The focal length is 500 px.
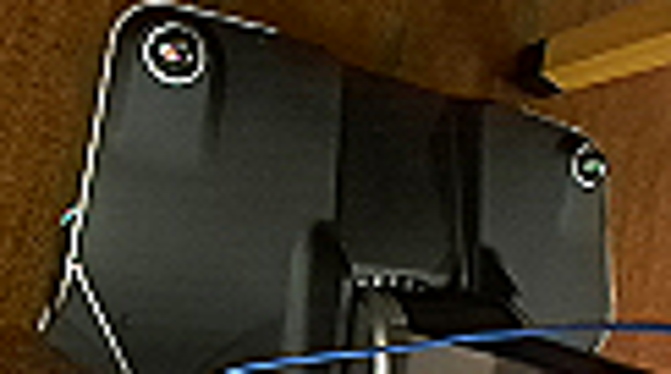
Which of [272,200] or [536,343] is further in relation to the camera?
[272,200]

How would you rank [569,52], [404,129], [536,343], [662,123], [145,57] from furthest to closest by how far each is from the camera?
[662,123]
[569,52]
[404,129]
[145,57]
[536,343]

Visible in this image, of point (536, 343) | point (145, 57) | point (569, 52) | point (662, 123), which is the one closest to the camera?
point (536, 343)

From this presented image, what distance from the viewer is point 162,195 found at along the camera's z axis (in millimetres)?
434

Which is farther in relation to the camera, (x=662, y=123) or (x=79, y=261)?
(x=662, y=123)

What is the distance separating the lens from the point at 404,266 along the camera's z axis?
560 millimetres

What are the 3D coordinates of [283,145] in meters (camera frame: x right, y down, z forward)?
(-0.051, -0.040, 0.486)

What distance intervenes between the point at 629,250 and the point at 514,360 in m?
1.030

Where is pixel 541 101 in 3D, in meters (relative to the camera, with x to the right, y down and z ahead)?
(0.429, -0.178, 1.061)

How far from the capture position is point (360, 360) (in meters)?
0.417

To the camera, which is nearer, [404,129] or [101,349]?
[101,349]

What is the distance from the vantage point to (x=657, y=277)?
1.219m

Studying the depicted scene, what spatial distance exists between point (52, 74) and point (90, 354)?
408 millimetres

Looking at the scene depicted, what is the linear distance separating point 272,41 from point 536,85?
0.703m

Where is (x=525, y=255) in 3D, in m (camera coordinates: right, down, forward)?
(0.230, 0.084, 0.613)

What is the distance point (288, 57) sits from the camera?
1.651ft

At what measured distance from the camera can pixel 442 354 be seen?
0.360m

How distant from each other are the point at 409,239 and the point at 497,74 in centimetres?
57.2

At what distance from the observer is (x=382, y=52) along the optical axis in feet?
2.919

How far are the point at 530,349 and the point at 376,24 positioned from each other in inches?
26.75

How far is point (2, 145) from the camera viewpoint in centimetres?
62.2

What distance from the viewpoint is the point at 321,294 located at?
0.453 m

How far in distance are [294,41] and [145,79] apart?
155 millimetres
